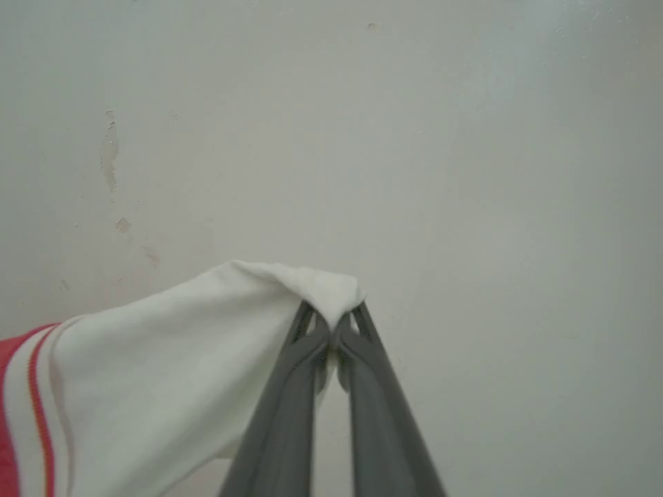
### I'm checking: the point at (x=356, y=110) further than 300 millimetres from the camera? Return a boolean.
True

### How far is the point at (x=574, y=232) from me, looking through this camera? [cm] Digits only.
36.6

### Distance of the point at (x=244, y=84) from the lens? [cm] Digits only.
43.0

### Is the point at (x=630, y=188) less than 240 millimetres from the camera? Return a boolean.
False

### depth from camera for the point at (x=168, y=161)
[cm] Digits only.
42.2

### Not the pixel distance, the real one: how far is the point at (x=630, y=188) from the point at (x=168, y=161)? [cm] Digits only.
53.7

